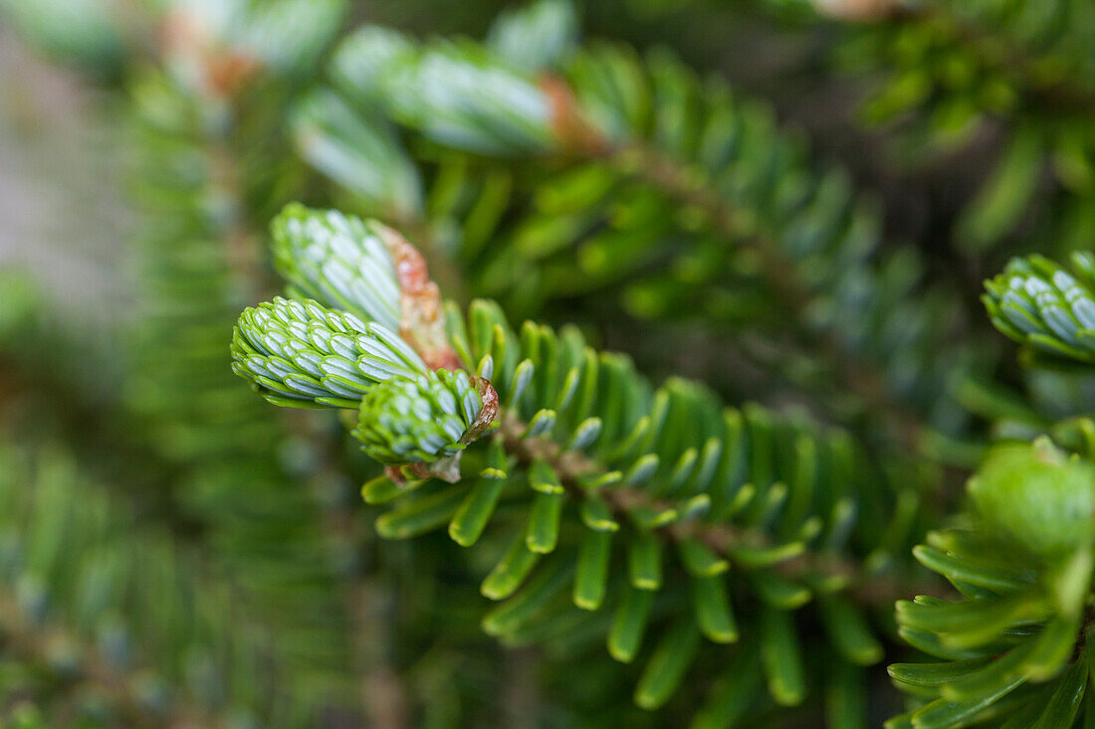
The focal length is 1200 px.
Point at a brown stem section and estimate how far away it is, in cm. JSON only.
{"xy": [690, 529], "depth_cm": 16.8}
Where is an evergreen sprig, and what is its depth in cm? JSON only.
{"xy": [630, 501], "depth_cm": 16.2}
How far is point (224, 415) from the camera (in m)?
0.207
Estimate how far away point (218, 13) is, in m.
0.208
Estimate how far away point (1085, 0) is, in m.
0.189
